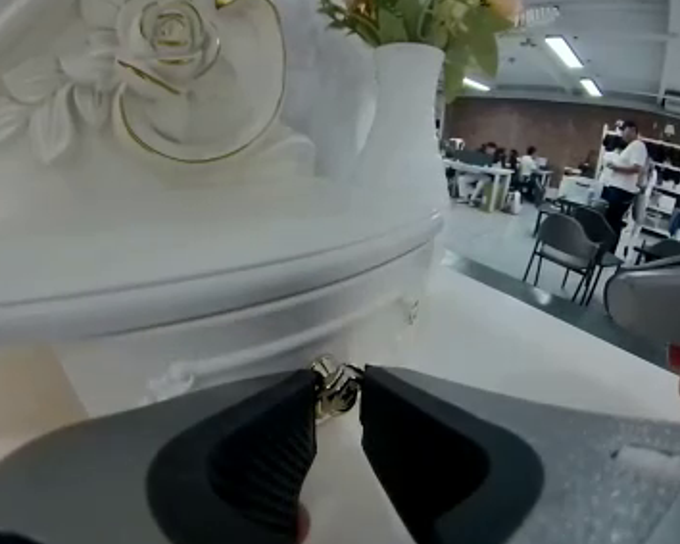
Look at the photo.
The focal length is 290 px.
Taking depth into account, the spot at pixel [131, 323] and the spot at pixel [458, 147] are 5335 millimetres apart.
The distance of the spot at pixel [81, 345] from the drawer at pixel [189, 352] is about 34 millimetres.
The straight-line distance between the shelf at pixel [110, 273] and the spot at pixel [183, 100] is 133 millimetres.
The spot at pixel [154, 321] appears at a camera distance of 74 millimetres.
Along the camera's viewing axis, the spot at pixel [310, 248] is 99 millimetres out.
